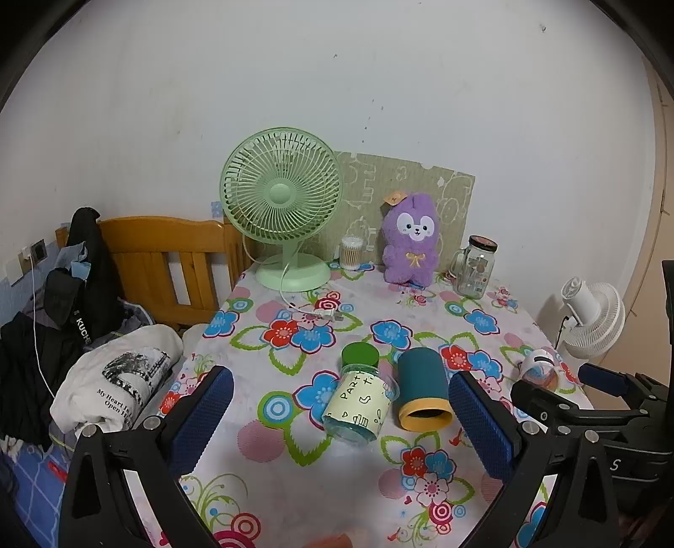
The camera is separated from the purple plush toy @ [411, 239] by 0.557 m.
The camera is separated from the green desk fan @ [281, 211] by 0.412 m.
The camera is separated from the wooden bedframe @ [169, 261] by 0.675 m.
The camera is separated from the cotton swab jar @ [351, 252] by 0.624 m.
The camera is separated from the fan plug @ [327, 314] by 0.451 m.
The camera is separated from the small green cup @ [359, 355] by 0.330 m.
